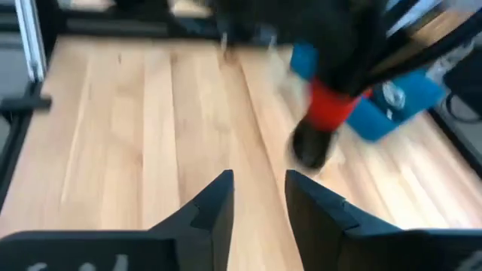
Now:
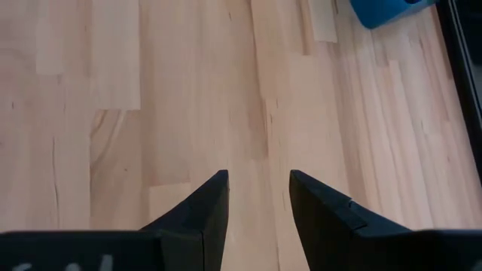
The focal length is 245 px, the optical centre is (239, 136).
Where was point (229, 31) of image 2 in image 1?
[251, 174]
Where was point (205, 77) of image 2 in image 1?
[236, 220]
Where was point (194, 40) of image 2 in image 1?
hidden
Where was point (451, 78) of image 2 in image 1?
[470, 171]
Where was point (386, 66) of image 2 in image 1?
[400, 173]
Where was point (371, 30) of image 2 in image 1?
[374, 144]
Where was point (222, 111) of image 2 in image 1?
[256, 251]
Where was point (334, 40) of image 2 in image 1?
[343, 160]
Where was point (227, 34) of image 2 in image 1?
[250, 176]
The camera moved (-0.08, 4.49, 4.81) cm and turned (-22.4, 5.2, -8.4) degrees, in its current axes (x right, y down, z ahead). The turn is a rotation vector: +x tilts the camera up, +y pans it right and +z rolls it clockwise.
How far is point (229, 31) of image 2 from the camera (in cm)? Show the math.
In image 1: (251, 174)
Lens distortion: small
With the camera's turn undone = (251, 174) rotated by (22.4, -5.2, 8.4) degrees = (230, 77)
Shift in y = 77 - 31 = 46 px
Pixels from centre = 77 - 136 = -59 px
Depth = (focal length * move down - pixels from centre * move ahead) / shift = (245 * 4.49 - (-59) * 4.81) / 46 = (1100.05 - (-283.79)) / 46 = 1383.84 / 46 = 30.1 cm
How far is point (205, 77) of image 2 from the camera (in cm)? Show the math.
In image 1: (236, 220)
Lens distortion: small
With the camera's turn undone = (236, 220) rotated by (22.4, -5.2, 8.4) degrees = (209, 119)
Shift in y = 119 - 77 = 42 px
Pixels from centre = 119 - 136 = -17 px
Depth = (focal length * move down - pixels from centre * move ahead) / shift = (245 * 4.49 - (-17) * 4.81) / 42 = (1100.05 - (-81.77)) / 42 = 1181.82 / 42 = 28.1 cm
